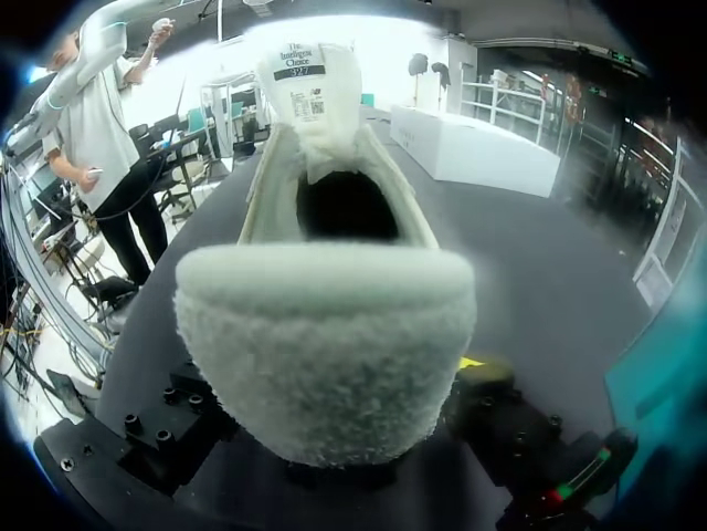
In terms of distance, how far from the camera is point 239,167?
43.3 cm

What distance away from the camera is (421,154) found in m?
0.38

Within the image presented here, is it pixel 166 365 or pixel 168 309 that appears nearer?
pixel 166 365

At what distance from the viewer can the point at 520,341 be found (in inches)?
5.03

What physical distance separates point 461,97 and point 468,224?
16.404ft

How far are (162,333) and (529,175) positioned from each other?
0.57m

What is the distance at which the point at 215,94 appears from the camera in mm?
1339

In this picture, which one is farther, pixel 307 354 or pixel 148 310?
pixel 148 310

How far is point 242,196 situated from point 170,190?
96.47 inches

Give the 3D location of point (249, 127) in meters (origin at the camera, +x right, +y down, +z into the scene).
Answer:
(-1.569, -2.243, 3.047)

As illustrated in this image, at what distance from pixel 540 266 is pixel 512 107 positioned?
417.9 cm

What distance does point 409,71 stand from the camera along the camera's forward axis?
303.1 cm

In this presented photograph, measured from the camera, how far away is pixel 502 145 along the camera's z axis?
28.4 cm

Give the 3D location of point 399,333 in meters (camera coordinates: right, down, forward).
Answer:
(0.010, 0.012, 0.040)

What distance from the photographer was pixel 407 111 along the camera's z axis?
1.402ft

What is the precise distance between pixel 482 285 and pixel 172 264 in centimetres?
29.7

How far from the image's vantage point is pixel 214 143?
1672 mm

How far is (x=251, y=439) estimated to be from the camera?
3.55 inches

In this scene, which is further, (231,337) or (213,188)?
(213,188)

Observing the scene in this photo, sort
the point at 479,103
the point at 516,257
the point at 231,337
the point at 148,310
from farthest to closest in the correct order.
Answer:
the point at 479,103 → the point at 516,257 → the point at 148,310 → the point at 231,337

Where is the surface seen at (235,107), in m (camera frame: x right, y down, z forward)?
(-1.614, -2.321, 2.543)

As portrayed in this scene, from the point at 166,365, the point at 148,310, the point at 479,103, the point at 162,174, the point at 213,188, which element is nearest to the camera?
the point at 166,365

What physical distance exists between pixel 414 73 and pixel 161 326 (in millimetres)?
4766
